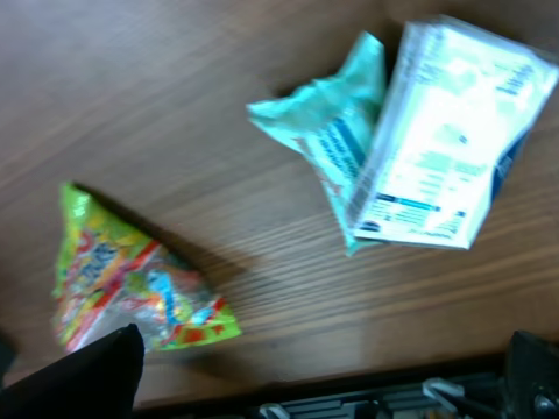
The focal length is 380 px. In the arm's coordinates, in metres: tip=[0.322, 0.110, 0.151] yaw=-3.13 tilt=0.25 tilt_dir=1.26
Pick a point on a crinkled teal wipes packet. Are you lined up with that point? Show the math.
Crinkled teal wipes packet: at (320, 121)
Spot straight below the gripper: (345, 121)
Gap right in the image: about -0.013 m
Gap up in the image: about -0.002 m
Image right, in the arm's axes = (cos(yaw), sin(yaw)) = (cos(-3.13), sin(-3.13)) = (-1.000, -0.012)
Image up, in the arm's axes = (-sin(yaw), cos(yaw)) = (0.012, -1.000)
Move = gap right * image right + gap up * image up = -0.013 * (-1.000, -0.012) + (-0.002) * (0.012, -1.000) = (0.013, 0.002) m
Target = tip + move = (0.322, 0.110) + (0.013, 0.002) = (0.335, 0.112) m
Distance to move = sqrt(0.013^2 + 0.002^2) = 0.013 m
Lined up (within 0.02 m)? 0.013 < 0.02, so yes
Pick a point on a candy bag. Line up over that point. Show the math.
Candy bag: at (126, 284)
Spot straight below the gripper: (345, 121)
Gap right in the image: about -0.168 m
Gap up in the image: about -0.145 m
Image right, in the arm's axes = (cos(yaw), sin(yaw)) = (cos(-3.13), sin(-3.13)) = (-1.000, -0.012)
Image up, in the arm's axes = (-sin(yaw), cos(yaw)) = (0.012, -1.000)
Move = gap right * image right + gap up * image up = -0.168 * (-1.000, -0.012) + (-0.145) * (0.012, -1.000) = (0.166, 0.147) m
Target = tip + move = (0.322, 0.110) + (0.166, 0.147) = (0.488, 0.257) m
Distance to move = sqrt(0.166^2 + 0.147^2) = 0.222 m
Lined up to begin with (within 0.02 m)? 0.222 >= 0.02, so no
